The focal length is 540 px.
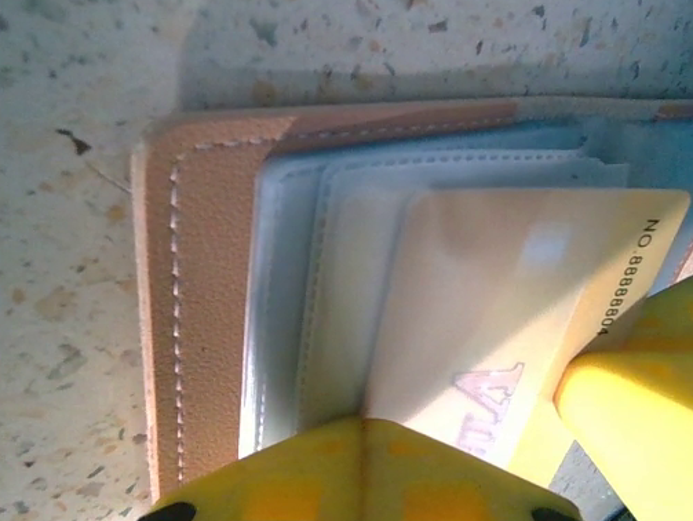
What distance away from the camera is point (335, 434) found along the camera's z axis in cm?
8.3

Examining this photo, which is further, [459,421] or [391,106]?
[459,421]

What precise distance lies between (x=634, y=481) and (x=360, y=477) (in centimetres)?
6.1

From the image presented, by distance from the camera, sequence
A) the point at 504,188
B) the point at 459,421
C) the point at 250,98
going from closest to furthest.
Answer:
1. the point at 250,98
2. the point at 504,188
3. the point at 459,421

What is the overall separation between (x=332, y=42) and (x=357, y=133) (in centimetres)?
1.1

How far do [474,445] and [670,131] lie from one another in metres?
0.080

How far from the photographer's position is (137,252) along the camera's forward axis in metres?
0.063

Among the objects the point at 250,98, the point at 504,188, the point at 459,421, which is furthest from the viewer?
the point at 459,421

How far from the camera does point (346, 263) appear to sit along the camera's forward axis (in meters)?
0.074

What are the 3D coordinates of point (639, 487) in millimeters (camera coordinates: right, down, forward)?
(54, 42, 98)

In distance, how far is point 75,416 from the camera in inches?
2.75

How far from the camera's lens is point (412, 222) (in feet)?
0.249

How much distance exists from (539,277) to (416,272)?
0.088 feet

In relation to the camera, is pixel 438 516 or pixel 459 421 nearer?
pixel 438 516

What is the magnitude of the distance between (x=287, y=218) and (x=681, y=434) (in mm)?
76

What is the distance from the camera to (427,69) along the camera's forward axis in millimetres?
74

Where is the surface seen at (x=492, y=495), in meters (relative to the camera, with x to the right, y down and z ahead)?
(0.018, 0.029, 0.066)

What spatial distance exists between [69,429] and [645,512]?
9.9 cm

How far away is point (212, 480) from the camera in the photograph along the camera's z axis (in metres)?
0.070

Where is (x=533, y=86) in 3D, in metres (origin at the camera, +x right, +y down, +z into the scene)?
(0.031, -0.029, 0.089)

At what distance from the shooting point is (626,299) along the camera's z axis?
0.336 feet

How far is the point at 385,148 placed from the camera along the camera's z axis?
0.069m
